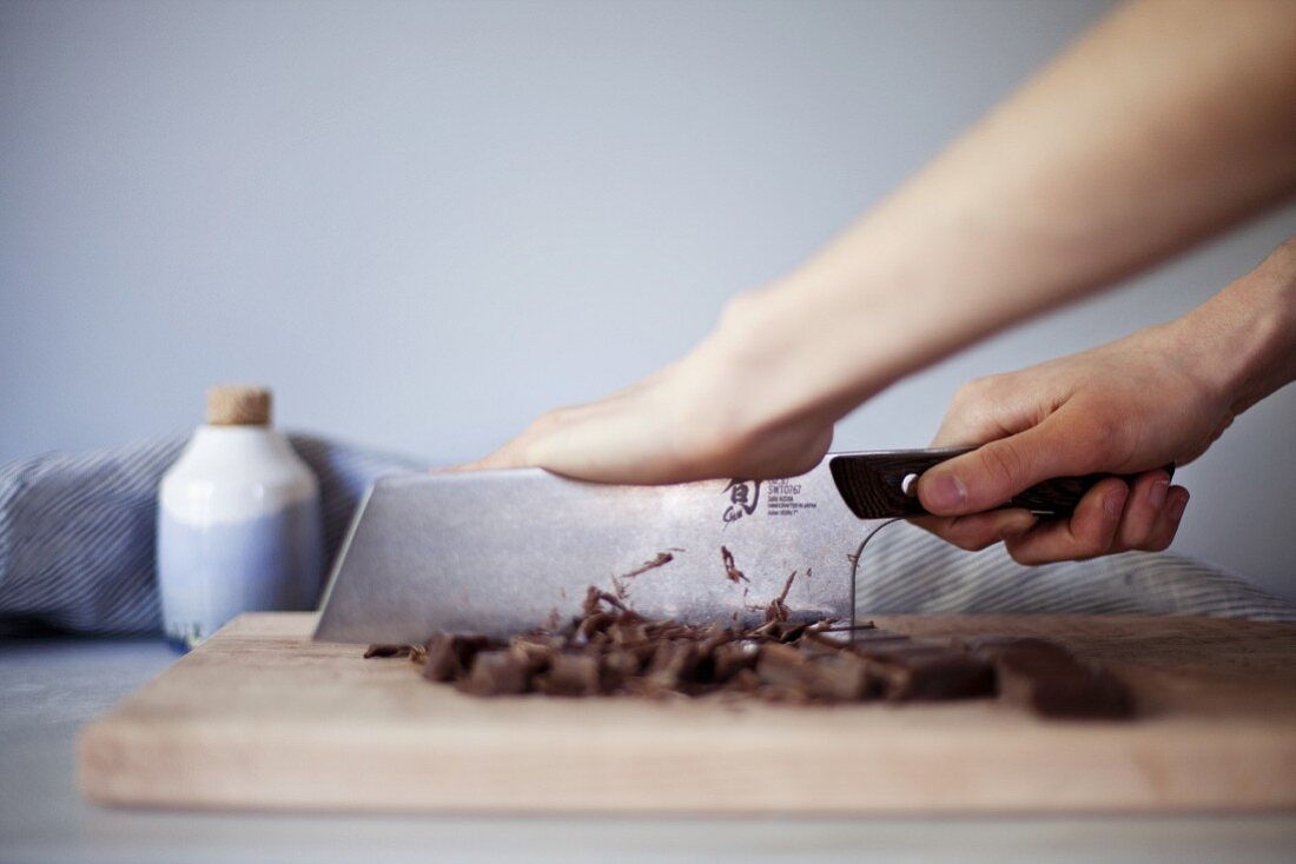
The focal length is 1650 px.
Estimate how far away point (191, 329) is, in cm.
82.4
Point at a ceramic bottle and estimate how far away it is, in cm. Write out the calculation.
Location: (235, 520)
Edges: (206, 637), (256, 389)
Apparent size = sqrt((256 - 206)**2 + (637 - 389)**2) = 253 px
Physical size ~ 10.7 cm
Distance from the camera = focal length * physical size / apparent size = 1650 * 10.7 / 253 = 69.8 cm
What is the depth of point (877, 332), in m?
0.471
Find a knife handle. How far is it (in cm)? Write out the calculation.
Location: (906, 465)
Edges: (833, 478), (1174, 476)
Apparent size = sqrt((1174 - 833)**2 + (478 - 476)**2) = 341 px
Physical size ~ 12.3 cm
Distance from the camera = focal length * physical size / apparent size = 1650 * 12.3 / 341 = 59.5 cm
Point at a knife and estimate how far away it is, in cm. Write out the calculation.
Location: (620, 545)
Edges: (335, 571), (1105, 474)
Apparent size = sqrt((1105 - 335)**2 + (571 - 474)**2) = 776 px
Physical size ~ 27.8 cm
Distance from the camera = focal length * physical size / apparent size = 1650 * 27.8 / 776 = 59.1 cm
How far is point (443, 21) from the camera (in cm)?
82.4
